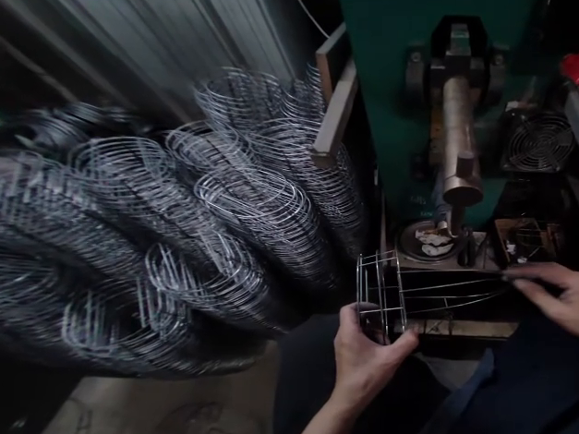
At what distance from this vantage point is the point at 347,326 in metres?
0.335

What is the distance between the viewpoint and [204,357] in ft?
2.818

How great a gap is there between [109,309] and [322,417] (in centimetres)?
61.9

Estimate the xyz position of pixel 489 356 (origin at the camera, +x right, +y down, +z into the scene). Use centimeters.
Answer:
(49.9, 51.0, 62.9)

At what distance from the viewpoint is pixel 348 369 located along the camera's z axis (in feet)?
0.996

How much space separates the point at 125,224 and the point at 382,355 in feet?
2.426

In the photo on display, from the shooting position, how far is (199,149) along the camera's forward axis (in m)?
0.838

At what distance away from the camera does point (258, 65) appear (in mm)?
1243

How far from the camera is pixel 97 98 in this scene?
1.668m

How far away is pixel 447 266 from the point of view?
0.775 metres

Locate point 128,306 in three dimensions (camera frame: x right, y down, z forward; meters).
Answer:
(-0.320, 0.267, 0.864)

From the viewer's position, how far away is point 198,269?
815 millimetres

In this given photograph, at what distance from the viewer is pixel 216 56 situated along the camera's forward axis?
1.323 meters

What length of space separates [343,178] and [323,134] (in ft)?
0.832

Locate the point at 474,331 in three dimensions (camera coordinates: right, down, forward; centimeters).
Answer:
(48.6, 43.5, 68.3)

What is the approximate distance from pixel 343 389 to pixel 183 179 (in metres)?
0.612

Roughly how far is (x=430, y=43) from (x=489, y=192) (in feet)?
1.616

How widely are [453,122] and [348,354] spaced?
37.4 cm
